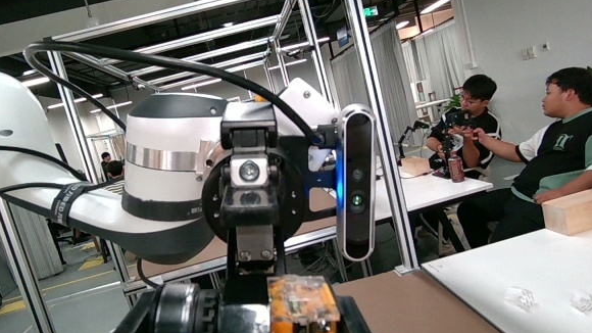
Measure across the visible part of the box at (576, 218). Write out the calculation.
True span ≈ 12.1 cm
Edge pixels: (570, 195), (580, 232)
Span in pixels = √((580 − 570)² + (232 − 195)²) = 38 px
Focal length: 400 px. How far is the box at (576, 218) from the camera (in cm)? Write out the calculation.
Depth = focal length × true span ÷ span in pixels = 400 × 12.1 ÷ 38 = 127.4 cm
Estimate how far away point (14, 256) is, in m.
1.110
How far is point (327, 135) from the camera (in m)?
0.277
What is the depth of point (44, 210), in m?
0.396
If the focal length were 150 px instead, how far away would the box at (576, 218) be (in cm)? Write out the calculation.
Depth = focal length × true span ÷ span in pixels = 150 × 12.1 ÷ 38 = 47.8 cm
